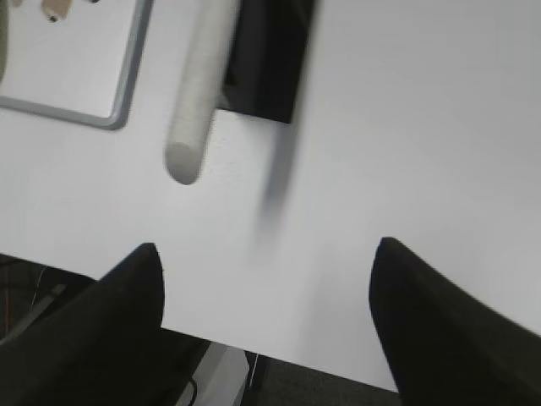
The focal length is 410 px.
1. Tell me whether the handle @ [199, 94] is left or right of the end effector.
left
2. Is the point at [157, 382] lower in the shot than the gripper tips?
yes
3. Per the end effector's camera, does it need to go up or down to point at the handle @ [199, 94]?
up
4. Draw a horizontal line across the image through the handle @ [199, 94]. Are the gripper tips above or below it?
below
